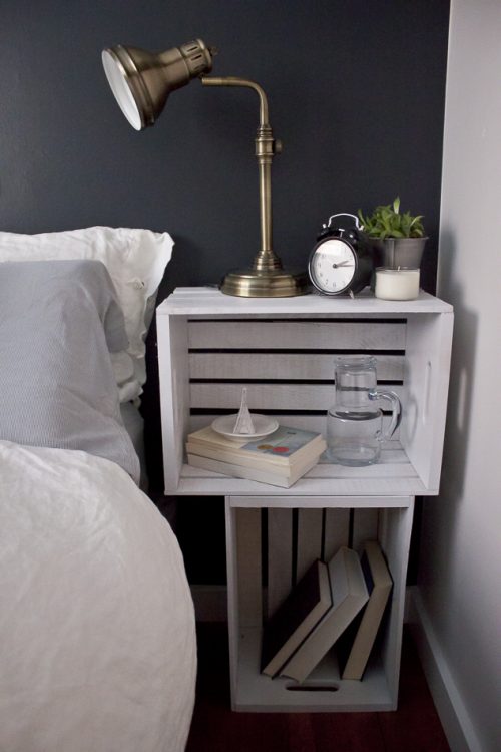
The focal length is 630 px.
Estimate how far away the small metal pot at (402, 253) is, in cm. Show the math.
Edge pixels: (372, 241), (427, 239)
Physical size: about 11.6 cm
Size in the image = sqrt((427 - 372)^2 + (241 - 239)^2) = 55 px
Depth = focal length * physical size / size in the image = 630 * 11.6 / 55 = 132.9 cm
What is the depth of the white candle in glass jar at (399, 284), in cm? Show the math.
Edge pixels: (374, 284), (419, 284)
Physical size: about 9.3 cm
Size in the image = 419 - 374 = 45 px
Depth = focal length * physical size / size in the image = 630 * 9.3 / 45 = 130.2 cm
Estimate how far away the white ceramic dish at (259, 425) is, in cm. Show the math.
Edge pixels: (210, 427), (278, 426)
Physical size: about 15.8 cm
Size in the image = sqrt((278 - 210)^2 + (427 - 426)^2) = 68 px
Depth = focal length * physical size / size in the image = 630 * 15.8 / 68 = 146.4 cm
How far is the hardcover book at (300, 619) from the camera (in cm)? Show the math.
Edge pixels: (328, 578), (260, 666)
Physical size: about 27.0 cm
Size in the image = sqrt((328 - 260)^2 + (666 - 578)^2) = 111 px
Depth = focal length * physical size / size in the image = 630 * 27.0 / 111 = 153.2 cm
